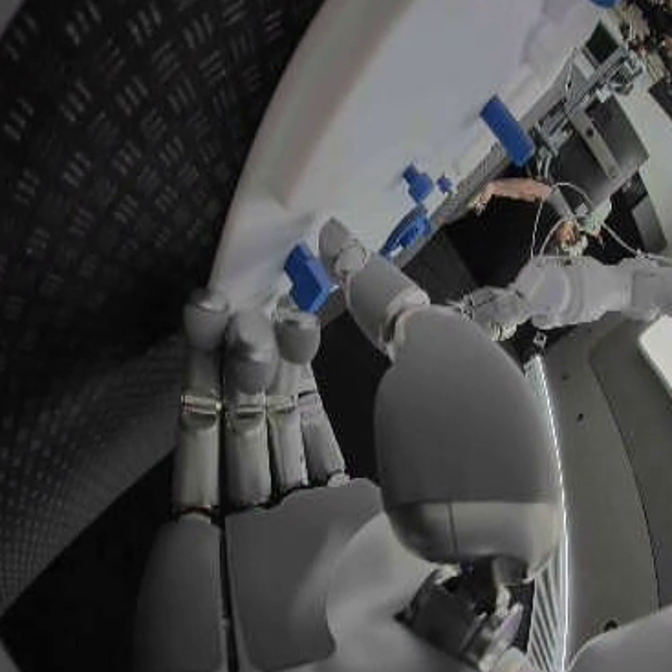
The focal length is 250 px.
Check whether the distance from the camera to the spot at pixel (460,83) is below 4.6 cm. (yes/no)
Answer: no
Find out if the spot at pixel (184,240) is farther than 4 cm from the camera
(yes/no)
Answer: yes
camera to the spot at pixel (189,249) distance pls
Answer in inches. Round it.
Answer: 3 in
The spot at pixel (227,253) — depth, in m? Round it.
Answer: 0.08 m
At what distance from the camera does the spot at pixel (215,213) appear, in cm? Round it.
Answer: 7 cm
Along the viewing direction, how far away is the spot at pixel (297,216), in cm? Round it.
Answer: 10 cm
